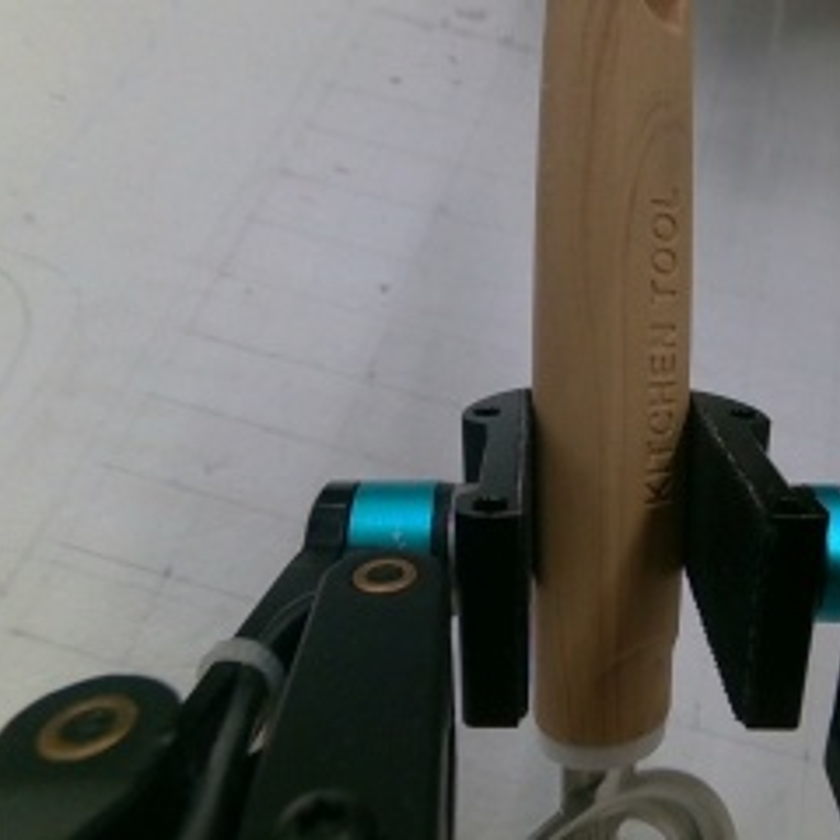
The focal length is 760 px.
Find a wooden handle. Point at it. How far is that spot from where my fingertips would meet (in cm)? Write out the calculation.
Where the fingertips would meet: at (604, 463), depth ≈ 11.2 cm
Wooden handle: at (614, 92), depth ≈ 8.9 cm
Forward = object depth - fingertip depth = 8.9 - 11.2 = -2.3 cm
Right of the fingertips ≈ -0.1 cm
Down from the fingertips ≈ -4.5 cm
Straight-line distance = sqrt(forward^2 + right^2 + down^2) = sqrt((-2.3)^2 + (-0.1)^2 + (-4.5)^2) = 5.1 cm
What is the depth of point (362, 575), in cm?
6.7
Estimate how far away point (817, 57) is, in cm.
27.4
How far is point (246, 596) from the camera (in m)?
0.16
